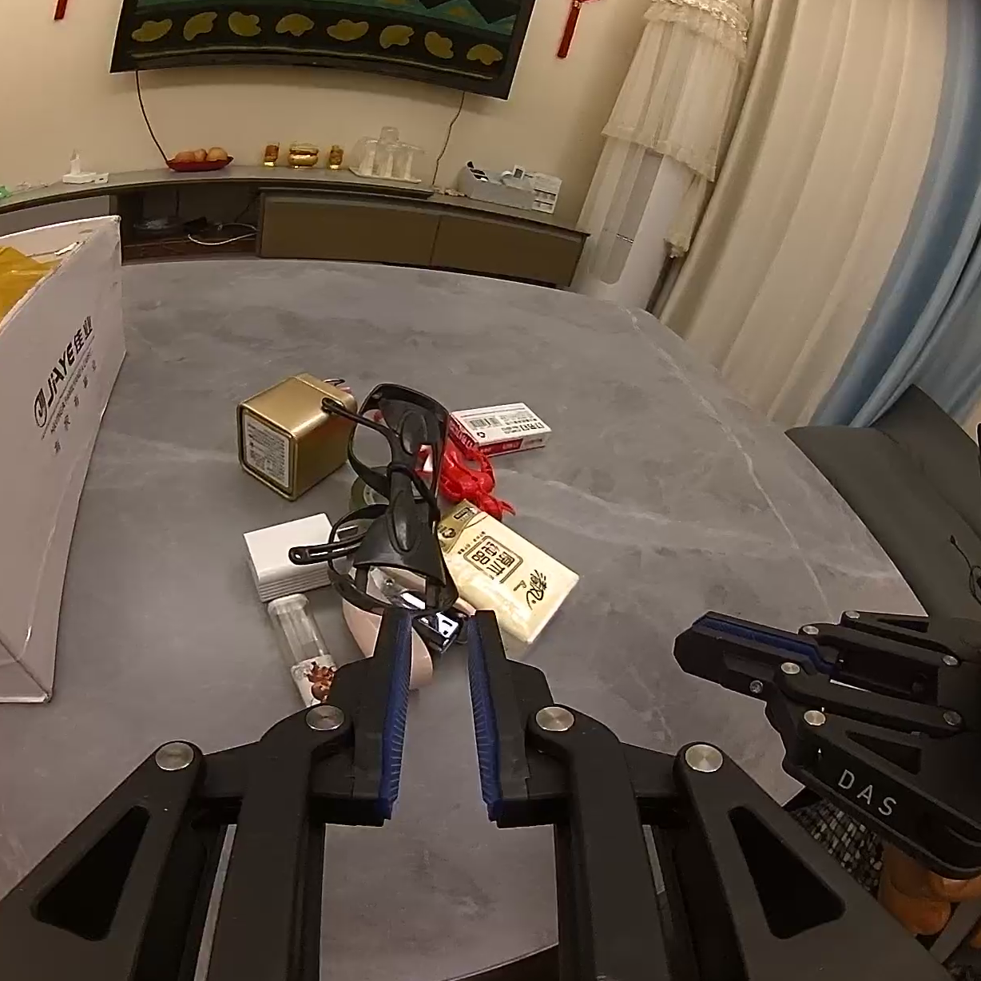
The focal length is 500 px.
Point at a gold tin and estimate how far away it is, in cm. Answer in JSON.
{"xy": [287, 442], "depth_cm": 23.8}
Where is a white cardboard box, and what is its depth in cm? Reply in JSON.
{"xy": [15, 450], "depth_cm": 14.6}
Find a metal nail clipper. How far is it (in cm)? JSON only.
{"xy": [442, 628], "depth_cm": 19.8}
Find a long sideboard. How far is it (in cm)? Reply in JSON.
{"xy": [422, 231], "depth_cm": 135.4}
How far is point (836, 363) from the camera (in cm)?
113.4
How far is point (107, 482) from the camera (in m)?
0.227
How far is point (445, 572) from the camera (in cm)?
20.2
